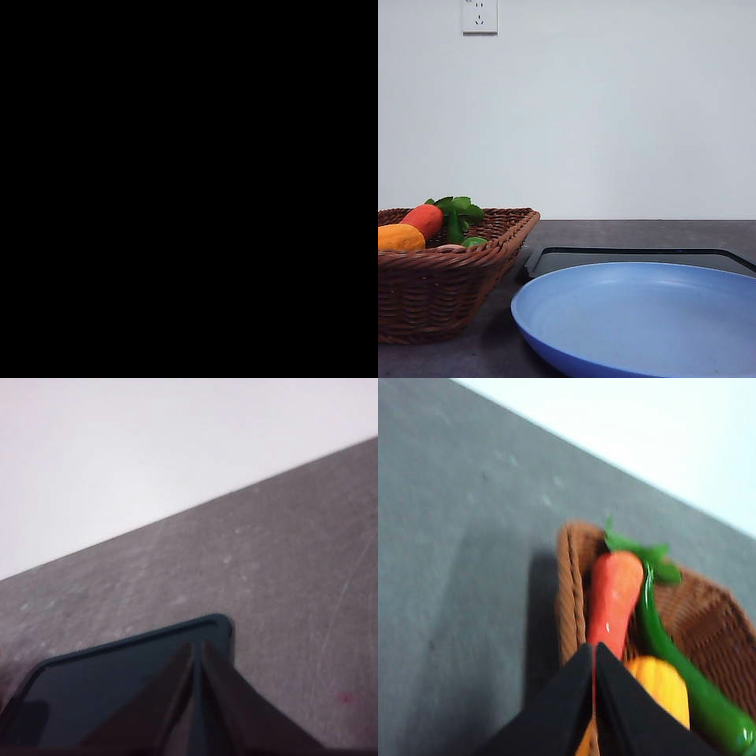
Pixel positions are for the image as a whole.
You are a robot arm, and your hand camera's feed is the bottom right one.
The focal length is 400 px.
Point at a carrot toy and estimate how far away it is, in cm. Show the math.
Location: (614, 596)
Endpoints: (590, 598), (634, 608)
Apparent span = √((634 - 590)² + (608 - 598)²) = 45 px
True span ≈ 3.4 cm
Distance = focal length × true span / apparent span = 400 × 3.4 / 45 = 30.2 cm
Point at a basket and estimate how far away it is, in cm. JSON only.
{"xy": [720, 637], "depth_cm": 37.4}
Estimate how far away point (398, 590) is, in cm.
26.9
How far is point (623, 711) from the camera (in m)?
0.084
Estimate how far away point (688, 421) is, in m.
0.735
